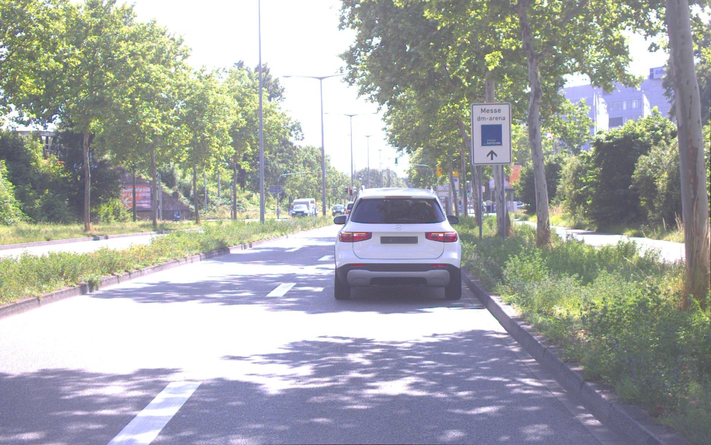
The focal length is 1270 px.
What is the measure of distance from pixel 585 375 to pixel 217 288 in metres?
11.3

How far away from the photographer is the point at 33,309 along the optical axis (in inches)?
641

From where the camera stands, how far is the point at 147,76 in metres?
59.1

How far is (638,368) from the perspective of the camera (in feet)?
28.9

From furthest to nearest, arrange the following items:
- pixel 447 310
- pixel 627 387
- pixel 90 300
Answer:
1. pixel 90 300
2. pixel 447 310
3. pixel 627 387

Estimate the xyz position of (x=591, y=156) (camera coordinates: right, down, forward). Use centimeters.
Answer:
(1159, -295, 6158)

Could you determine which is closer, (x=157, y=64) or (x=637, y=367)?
(x=637, y=367)

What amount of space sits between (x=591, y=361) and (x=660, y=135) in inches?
1874

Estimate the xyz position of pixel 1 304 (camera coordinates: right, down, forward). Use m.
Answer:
(-4.27, 1.04, 15.41)

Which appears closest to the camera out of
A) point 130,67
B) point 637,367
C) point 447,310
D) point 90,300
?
point 637,367

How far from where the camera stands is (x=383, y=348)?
41.0 ft

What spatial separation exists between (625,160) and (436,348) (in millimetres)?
47000

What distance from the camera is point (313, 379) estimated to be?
34.4ft

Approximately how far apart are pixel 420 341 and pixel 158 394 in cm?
410

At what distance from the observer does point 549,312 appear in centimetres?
1401

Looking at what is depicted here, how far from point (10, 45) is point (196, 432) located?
3816 cm

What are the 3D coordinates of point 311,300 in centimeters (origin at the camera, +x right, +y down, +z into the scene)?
(-59, 117, 1818)

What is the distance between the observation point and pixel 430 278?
56.5 ft

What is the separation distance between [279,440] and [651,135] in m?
50.6

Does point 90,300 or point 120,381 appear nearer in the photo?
point 120,381

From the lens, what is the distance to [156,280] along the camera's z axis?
22373 mm

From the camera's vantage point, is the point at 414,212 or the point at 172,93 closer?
the point at 414,212

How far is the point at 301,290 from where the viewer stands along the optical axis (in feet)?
64.7
